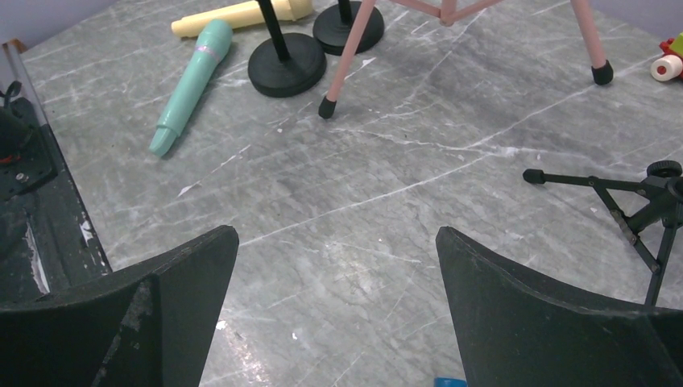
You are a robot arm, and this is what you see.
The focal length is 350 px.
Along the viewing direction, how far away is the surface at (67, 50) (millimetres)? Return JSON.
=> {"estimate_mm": 624}
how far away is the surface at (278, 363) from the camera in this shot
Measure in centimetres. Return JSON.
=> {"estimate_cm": 32.4}
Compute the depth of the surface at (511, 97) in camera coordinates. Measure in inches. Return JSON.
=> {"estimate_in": 17.1}
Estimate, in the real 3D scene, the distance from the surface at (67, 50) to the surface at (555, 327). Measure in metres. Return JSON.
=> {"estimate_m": 0.830}
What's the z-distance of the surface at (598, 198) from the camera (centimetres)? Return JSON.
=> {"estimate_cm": 35.7}
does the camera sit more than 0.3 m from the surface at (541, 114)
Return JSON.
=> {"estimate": true}
